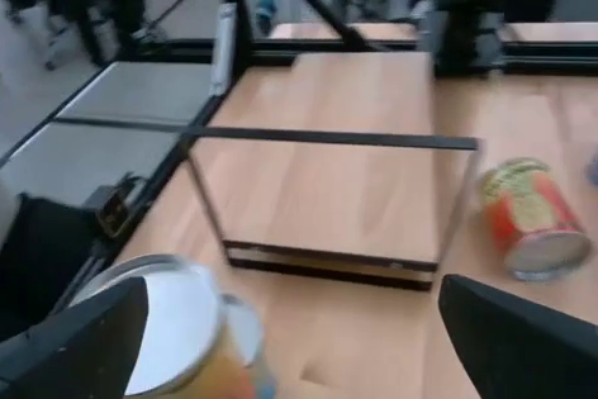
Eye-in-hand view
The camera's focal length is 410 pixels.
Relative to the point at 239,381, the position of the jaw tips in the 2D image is higher.
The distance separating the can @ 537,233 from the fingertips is 31 cm.
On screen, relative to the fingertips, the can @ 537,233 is higher.
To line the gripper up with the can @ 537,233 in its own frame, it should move 22 cm to the right and 7 cm down.
